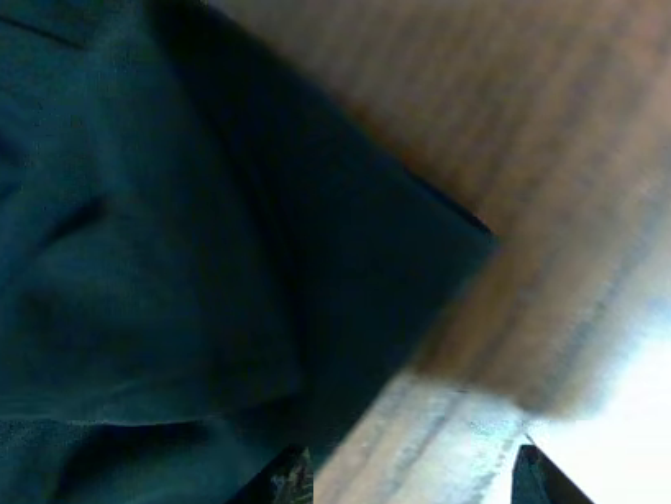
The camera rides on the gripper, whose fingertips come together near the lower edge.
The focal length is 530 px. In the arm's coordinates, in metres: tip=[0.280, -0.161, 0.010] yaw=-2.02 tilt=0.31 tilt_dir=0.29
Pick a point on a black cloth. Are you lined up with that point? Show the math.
Black cloth: at (89, 247)
Spot straight below the gripper: (436, 428)
Offset right in the image ≈ -0.071 m
Offset up in the image ≈ 0.040 m
Image right, in the arm's axes = (cos(yaw), sin(yaw)) = (cos(-2.02), sin(-2.02)) = (-0.434, -0.901)
Image up, in the arm's axes = (-sin(yaw), cos(yaw)) = (0.901, -0.434)
Move = offset right · image right + offset up · image up = -0.071 · (-0.434, -0.901) + 0.040 · (0.901, -0.434) = (0.067, 0.047) m
Goal = tip + move = (0.280, -0.161) + (0.067, 0.047) = (0.347, -0.114) m
Distance to move = √(0.067² + 0.047²) = 0.082 m
Lined up (within 0.02 m)? 0.082 ≥ 0.02, so no
